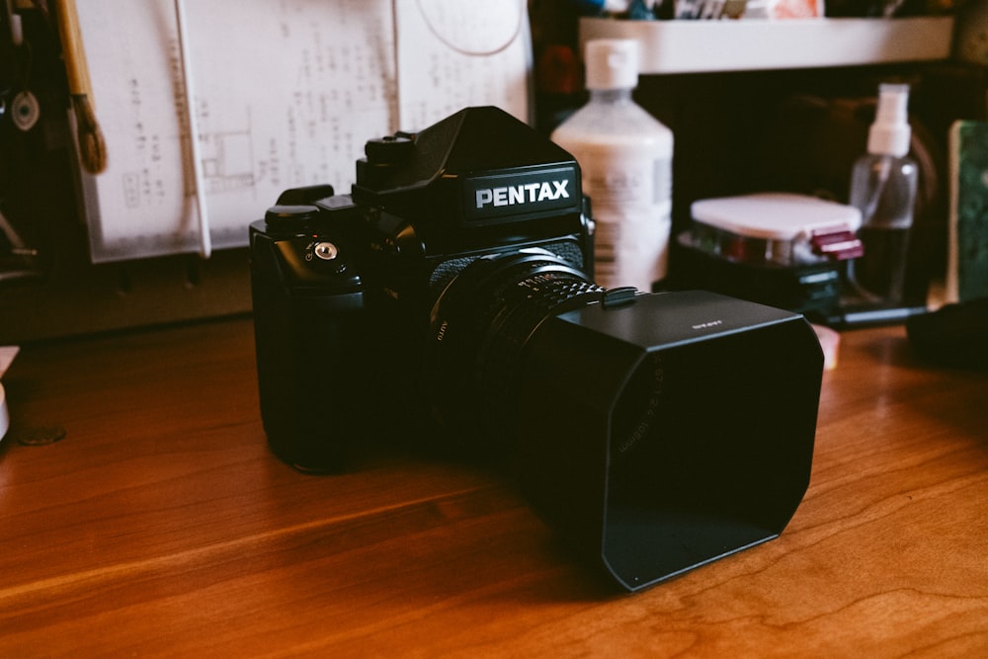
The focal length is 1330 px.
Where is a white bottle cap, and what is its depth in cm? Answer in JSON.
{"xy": [890, 122], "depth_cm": 75.3}
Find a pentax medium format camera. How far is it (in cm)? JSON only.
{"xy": [527, 352], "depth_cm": 55.8}
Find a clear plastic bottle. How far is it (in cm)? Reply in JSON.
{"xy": [621, 169], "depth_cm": 74.5}
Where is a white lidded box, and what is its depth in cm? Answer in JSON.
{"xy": [777, 228], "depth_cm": 73.5}
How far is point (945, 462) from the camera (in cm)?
60.6
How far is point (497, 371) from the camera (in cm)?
56.9
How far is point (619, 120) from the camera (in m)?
0.767
